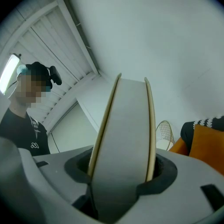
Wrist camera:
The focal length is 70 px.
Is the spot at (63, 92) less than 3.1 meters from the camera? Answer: Yep
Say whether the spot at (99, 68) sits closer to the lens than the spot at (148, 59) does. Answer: Nope
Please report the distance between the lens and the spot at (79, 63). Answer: 1.58 meters
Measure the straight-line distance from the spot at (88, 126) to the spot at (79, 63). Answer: 1.81 meters
